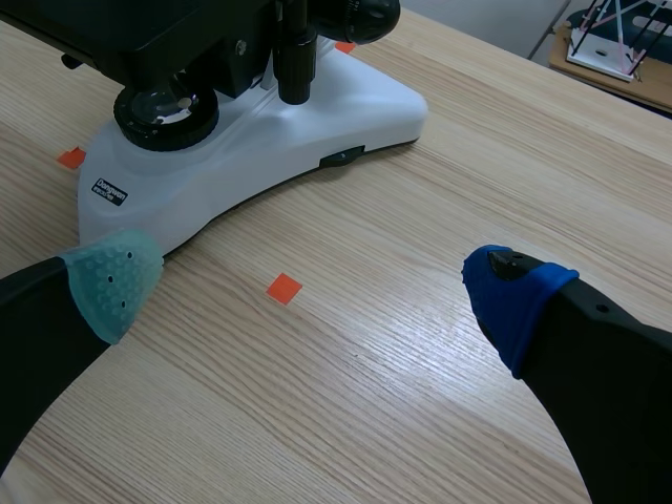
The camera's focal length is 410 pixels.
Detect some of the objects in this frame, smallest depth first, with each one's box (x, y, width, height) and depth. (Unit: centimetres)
orange tape square: [267, 273, 35, 31]; 30.4 cm
orange tape square: [57, 147, 29, 23]; 34.3 cm
orange tape square: [336, 42, 20, 12]; 45.0 cm

